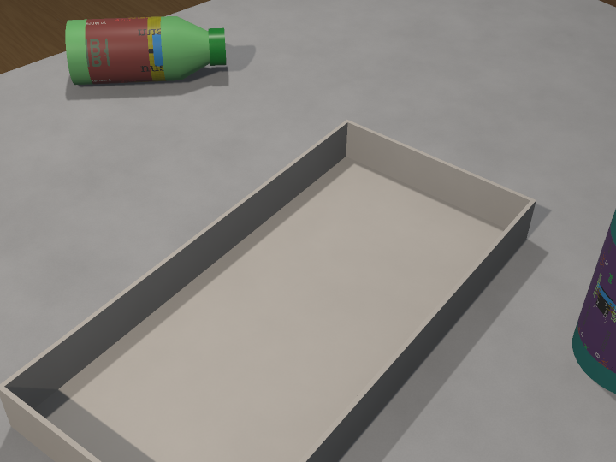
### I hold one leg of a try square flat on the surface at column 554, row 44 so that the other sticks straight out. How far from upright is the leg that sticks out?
0°

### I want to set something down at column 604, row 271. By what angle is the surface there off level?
90°

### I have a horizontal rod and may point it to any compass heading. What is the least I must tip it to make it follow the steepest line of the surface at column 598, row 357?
90°

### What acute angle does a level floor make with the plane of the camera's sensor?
49°

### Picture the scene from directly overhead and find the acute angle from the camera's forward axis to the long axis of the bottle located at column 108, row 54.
83°

